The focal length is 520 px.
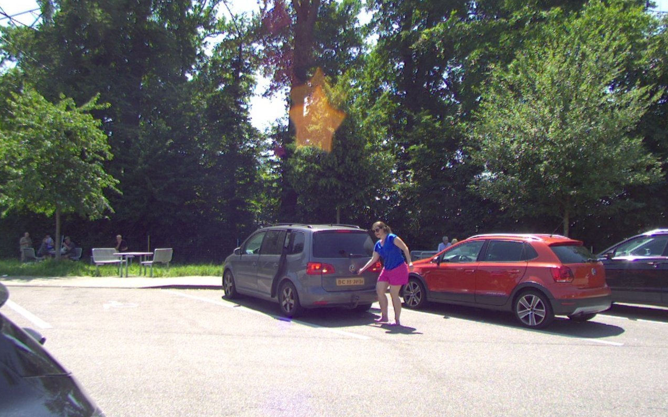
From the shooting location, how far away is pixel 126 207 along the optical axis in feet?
81.5

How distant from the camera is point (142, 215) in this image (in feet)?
88.7

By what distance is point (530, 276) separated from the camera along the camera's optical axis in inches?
343

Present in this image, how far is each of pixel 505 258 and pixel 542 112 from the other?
1084 cm

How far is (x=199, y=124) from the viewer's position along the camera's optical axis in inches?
1095

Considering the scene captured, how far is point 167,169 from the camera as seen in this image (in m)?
26.5

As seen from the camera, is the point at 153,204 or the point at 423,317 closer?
the point at 423,317

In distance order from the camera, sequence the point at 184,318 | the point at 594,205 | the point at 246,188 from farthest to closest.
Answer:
the point at 246,188 > the point at 594,205 > the point at 184,318

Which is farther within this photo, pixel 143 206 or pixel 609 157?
pixel 143 206

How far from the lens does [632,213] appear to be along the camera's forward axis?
2126cm

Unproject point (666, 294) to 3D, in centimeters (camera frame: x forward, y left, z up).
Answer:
(980, -583, -149)

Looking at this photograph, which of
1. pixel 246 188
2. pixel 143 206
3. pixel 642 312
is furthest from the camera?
pixel 246 188

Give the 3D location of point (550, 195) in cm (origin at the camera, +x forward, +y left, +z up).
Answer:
(1876, -734, 41)

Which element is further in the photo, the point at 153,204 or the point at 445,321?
the point at 153,204

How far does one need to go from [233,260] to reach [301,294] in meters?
2.84

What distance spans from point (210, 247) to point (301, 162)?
11.7 meters

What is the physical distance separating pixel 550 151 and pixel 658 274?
9458 millimetres

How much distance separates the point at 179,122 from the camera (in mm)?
29104

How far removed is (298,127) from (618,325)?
20.2 m

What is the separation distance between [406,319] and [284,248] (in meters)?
2.46

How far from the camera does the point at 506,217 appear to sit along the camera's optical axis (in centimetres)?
2436

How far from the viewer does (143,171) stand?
26.2 metres

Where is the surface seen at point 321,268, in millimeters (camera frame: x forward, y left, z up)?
(8774, 237, -973)
